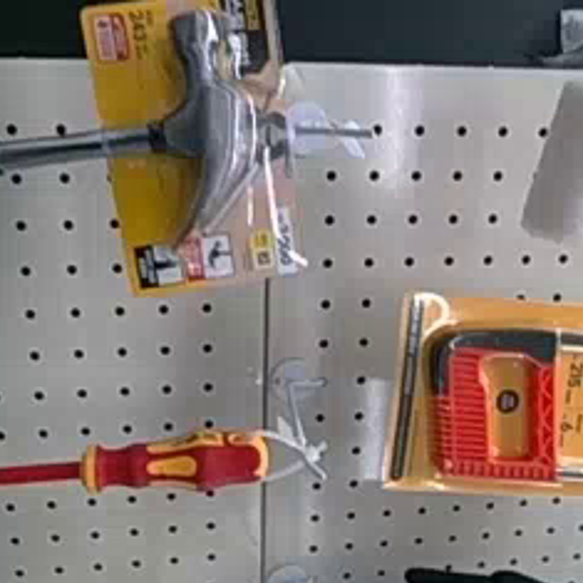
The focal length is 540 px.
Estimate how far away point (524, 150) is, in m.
0.362
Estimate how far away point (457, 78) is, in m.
0.347
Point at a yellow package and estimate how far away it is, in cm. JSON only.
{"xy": [179, 261], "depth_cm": 27.3}
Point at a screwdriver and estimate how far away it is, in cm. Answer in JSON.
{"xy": [212, 460], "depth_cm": 28.5}
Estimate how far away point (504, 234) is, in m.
0.376
